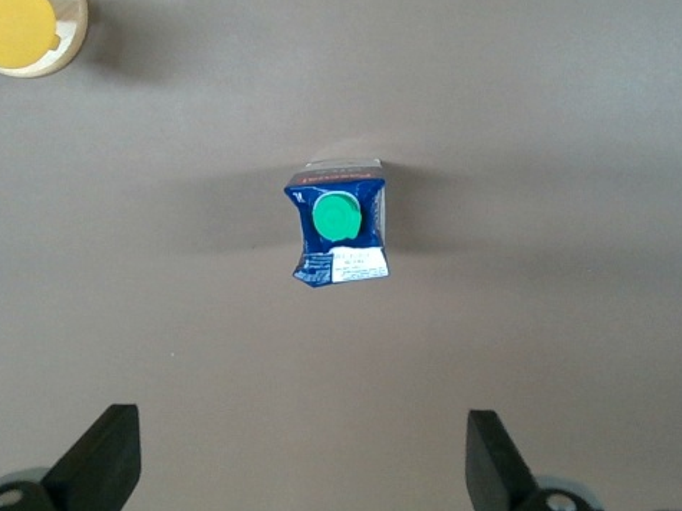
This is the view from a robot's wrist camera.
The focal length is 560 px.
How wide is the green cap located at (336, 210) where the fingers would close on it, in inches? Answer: Probably around 1.3 in.
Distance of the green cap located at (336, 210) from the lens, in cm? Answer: 37.7 cm or so.
